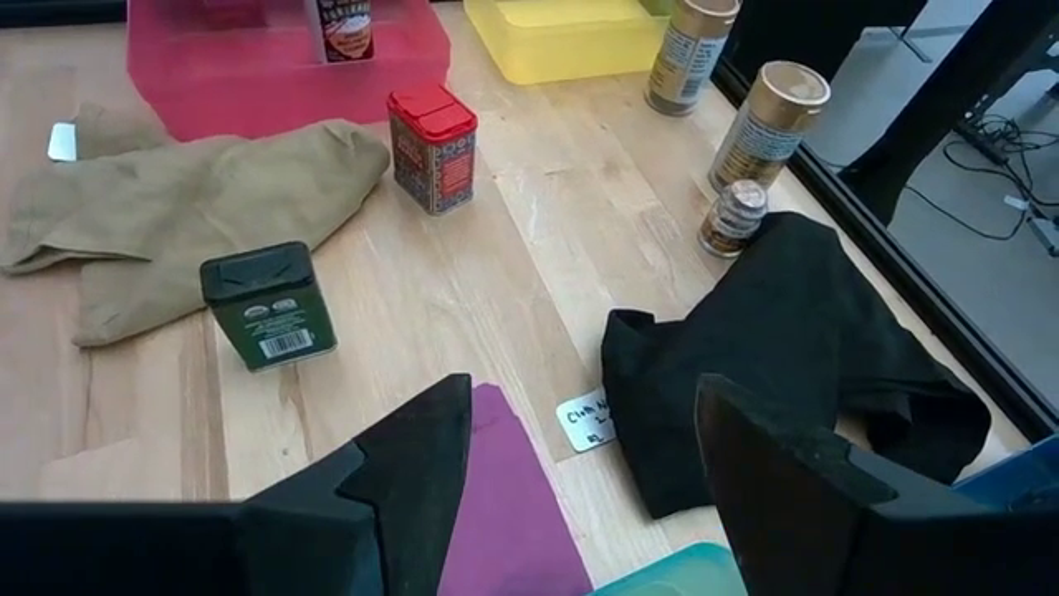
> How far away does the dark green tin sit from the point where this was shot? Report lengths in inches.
The depth at the dark green tin is 12 inches.
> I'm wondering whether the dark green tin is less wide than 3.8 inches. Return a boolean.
true
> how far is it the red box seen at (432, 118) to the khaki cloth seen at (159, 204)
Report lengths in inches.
Measured point to point, the red box seen at (432, 118) and the khaki cloth seen at (159, 204) are 8 inches apart.
